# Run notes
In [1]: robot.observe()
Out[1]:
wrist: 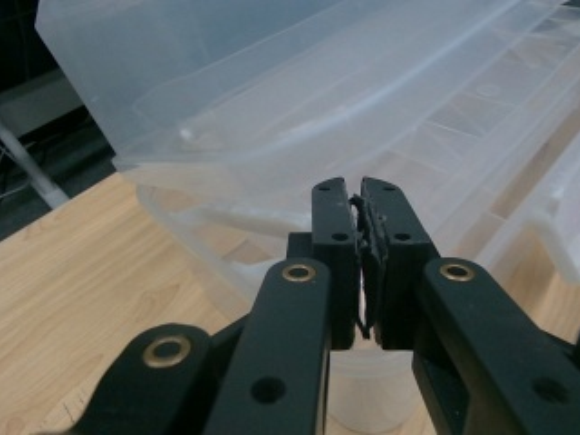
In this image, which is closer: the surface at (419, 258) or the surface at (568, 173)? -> the surface at (419, 258)
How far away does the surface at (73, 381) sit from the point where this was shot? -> 26.6 cm
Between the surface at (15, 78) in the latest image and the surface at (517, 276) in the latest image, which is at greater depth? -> the surface at (15, 78) in the latest image
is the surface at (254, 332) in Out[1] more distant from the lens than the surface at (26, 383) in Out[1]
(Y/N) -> N
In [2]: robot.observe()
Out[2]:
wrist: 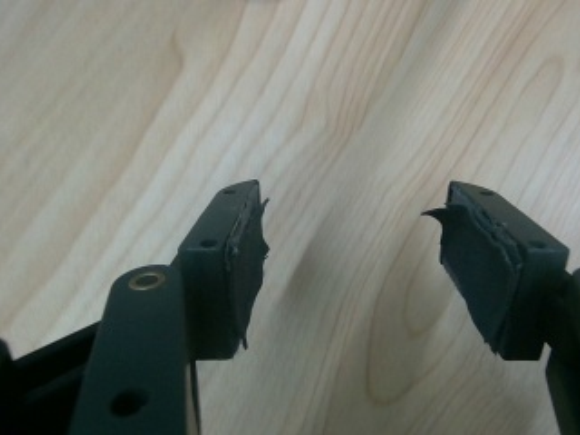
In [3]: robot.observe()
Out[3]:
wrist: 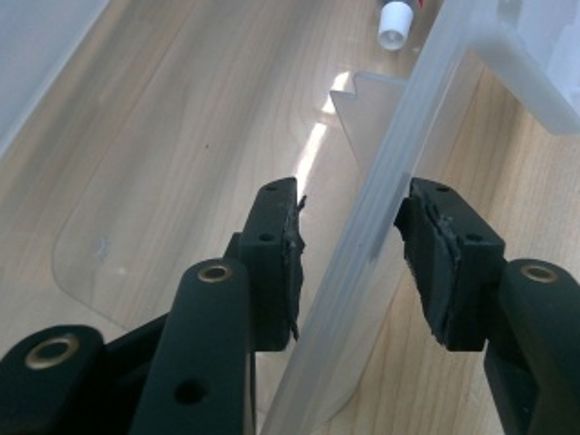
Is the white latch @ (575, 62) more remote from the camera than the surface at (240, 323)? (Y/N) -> Y
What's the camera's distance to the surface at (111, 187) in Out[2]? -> 14.5 cm
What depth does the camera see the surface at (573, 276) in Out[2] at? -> 6.7 cm
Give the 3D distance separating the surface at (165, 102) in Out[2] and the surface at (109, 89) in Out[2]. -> 2.5 cm
